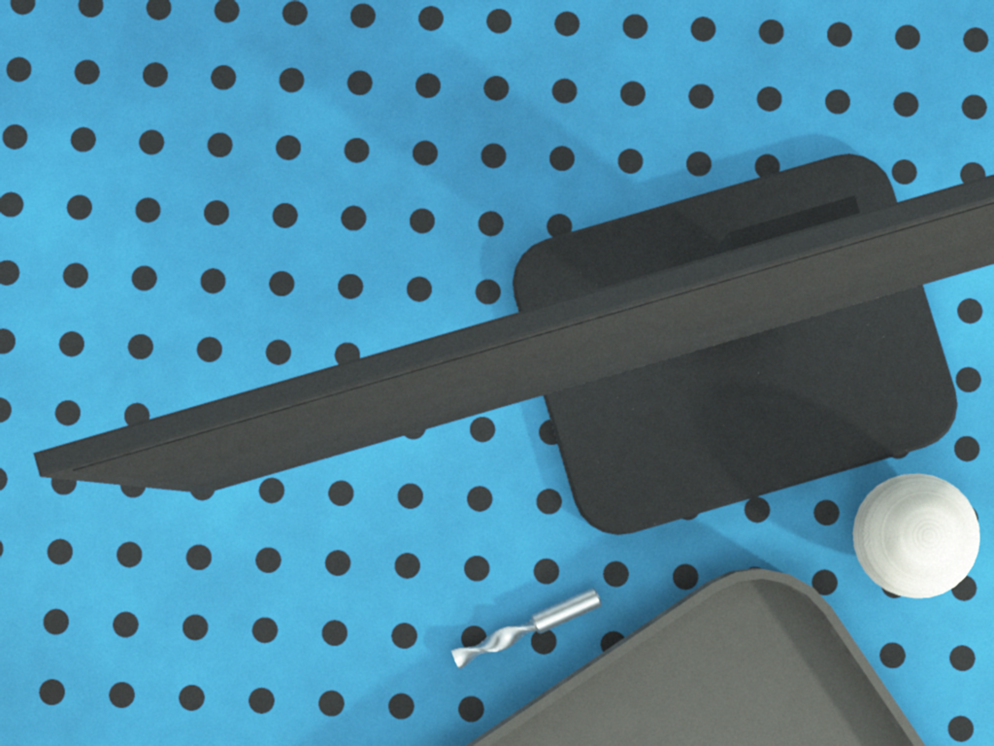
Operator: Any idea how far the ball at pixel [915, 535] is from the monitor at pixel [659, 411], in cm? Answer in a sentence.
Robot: A string stretched from the ball at pixel [915, 535] to the monitor at pixel [659, 411] would measure 15.6 cm.
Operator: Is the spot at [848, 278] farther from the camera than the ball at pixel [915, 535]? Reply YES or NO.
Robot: NO
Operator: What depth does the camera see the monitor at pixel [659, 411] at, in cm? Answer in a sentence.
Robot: Seen from the camera, the monitor at pixel [659, 411] lies at a depth of 108.7 cm.
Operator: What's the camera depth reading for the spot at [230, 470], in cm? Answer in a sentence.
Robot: Relative to the camera, the spot at [230, 470] sits at a depth of 85.6 cm.
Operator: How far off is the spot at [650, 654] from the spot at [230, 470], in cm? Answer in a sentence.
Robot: The actual distance between the spot at [230, 470] and the spot at [650, 654] is close to 32.4 cm.
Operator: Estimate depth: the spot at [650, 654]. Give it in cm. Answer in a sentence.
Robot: Measured from the camera, the spot at [650, 654] is 108.4 cm away.
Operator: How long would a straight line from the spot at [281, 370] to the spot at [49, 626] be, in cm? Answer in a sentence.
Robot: The real-world distance between the spot at [281, 370] and the spot at [49, 626] is approximately 19.0 cm.
